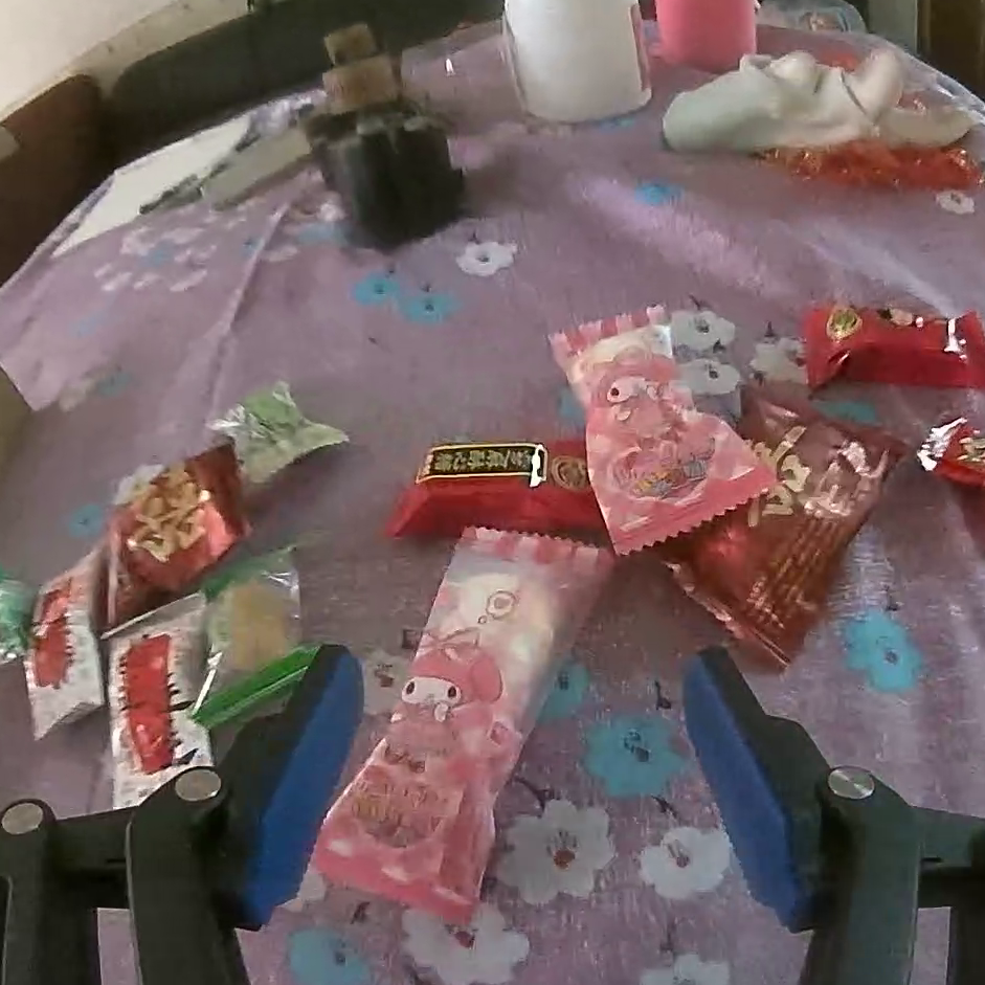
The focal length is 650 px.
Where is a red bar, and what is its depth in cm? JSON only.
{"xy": [504, 487], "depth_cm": 16.8}
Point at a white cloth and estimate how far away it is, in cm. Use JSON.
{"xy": [807, 99], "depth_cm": 24.1}
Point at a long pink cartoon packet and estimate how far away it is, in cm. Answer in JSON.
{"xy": [462, 712], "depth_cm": 13.1}
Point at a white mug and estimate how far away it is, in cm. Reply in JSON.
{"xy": [577, 37], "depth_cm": 31.4}
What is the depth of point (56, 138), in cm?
118.4
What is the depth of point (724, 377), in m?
0.198
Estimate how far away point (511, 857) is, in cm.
12.3
